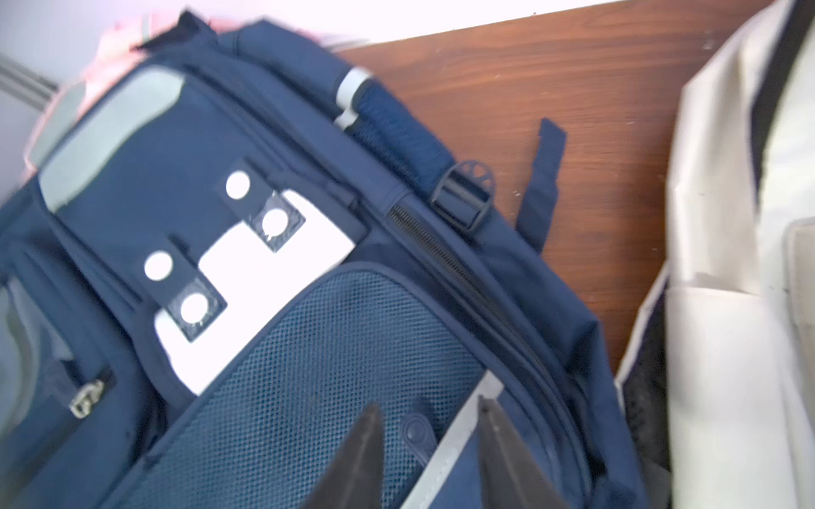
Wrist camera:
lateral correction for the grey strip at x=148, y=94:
left
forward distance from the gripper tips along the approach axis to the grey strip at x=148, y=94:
6.3 inches
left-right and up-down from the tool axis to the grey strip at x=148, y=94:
7.3 inches to the left / 3.6 inches up
